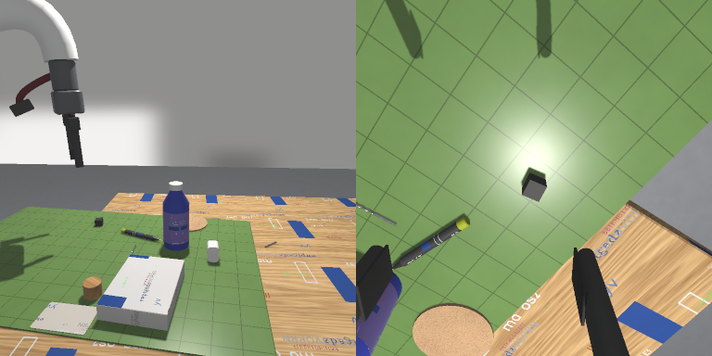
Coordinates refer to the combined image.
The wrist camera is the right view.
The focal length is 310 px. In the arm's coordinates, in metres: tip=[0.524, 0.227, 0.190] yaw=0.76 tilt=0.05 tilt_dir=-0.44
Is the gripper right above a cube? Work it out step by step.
Cube: at (534, 187)
Spot straight below the gripper: (503, 141)
Error right in the picture ≈ 0.030 m
Error up in the picture ≈ -0.041 m
Picture right, in the arm's axes = (cos(yaw), sin(yaw)) = (cos(0.76), sin(0.76)) = (0.725, 0.689)
Picture up, in the arm's axes = (-sin(yaw), cos(yaw)) = (-0.689, 0.725)
Move = error right × picture right + error up × picture up = 0.030 × (0.725, 0.689) + (-0.041) × (-0.689, 0.725) = (0.050, -0.009) m
Target = tip + move = (0.524, 0.227) + (0.050, -0.009) = (0.574, 0.218) m
Distance to move = √(0.050² + (-0.009)²) = 0.051 m
Lined up (within 0.02 m)? 0.051 ≥ 0.02, so no
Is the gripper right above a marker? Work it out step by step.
Marker: at (433, 242)
Spot straight below the gripper: (503, 141)
Error right in the picture ≈ -0.077 m
Error up in the picture ≈ -0.110 m
Picture right, in the arm's axes = (cos(yaw), sin(yaw)) = (cos(0.76), sin(0.76)) = (0.725, 0.689)
Picture up, in the arm's axes = (-sin(yaw), cos(yaw)) = (-0.689, 0.725)
Move = error right × picture right + error up × picture up = -0.077 × (0.725, 0.689) + (-0.110) × (-0.689, 0.725) = (0.020, -0.133) m
Target = tip + move = (0.524, 0.227) + (0.020, -0.133) = (0.544, 0.094) m
Distance to move = √(0.020² + (-0.133)²) = 0.134 m
Lined up (within 0.02 m)? 0.134 ≥ 0.02, so no
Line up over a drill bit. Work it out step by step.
Drill bit: at (372, 212)
Spot straight below the gripper: (503, 141)
Error right in the picture ≈ -0.142 m
Error up in the picture ≈ -0.078 m
Picture right, in the arm's axes = (cos(yaw), sin(yaw)) = (cos(0.76), sin(0.76)) = (0.725, 0.689)
Picture up, in the arm's axes = (-sin(yaw), cos(yaw)) = (-0.689, 0.725)
Move = error right × picture right + error up × picture up = -0.142 × (0.725, 0.689) + (-0.078) × (-0.689, 0.725) = (-0.049, -0.154) m
Target = tip + move = (0.524, 0.227) + (-0.049, -0.154) = (0.475, 0.073) m
Distance to move = √((-0.049)² + (-0.154)²) = 0.162 m
Already lined up (within 0.02 m)? 0.162 ≥ 0.02, so no
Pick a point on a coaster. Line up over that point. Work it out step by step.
Coaster: at (452, 331)
Spot straight below the gripper: (503, 141)
Error right in the picture ≈ -0.069 m
Error up in the picture ≈ -0.251 m
Picture right, in the arm's axes = (cos(yaw), sin(yaw)) = (cos(0.76), sin(0.76)) = (0.725, 0.689)
Picture up, in the arm's axes = (-sin(yaw), cos(yaw)) = (-0.689, 0.725)
Move = error right × picture right + error up × picture up = -0.069 × (0.725, 0.689) + (-0.251) × (-0.689, 0.725) = (0.123, -0.230) m
Target = tip + move = (0.524, 0.227) + (0.123, -0.230) = (0.647, -0.003) m
Distance to move = √(0.123² + (-0.230)²) = 0.261 m
Already lined up (within 0.02 m)? 0.261 ≥ 0.02, so no
